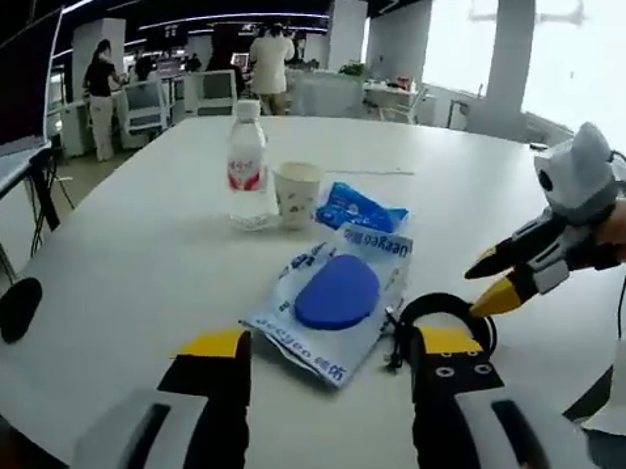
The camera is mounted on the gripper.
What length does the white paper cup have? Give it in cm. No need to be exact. About 10 centimeters
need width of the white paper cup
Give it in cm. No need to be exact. About 5 centimeters
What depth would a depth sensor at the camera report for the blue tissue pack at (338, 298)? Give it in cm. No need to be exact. About 28 centimeters
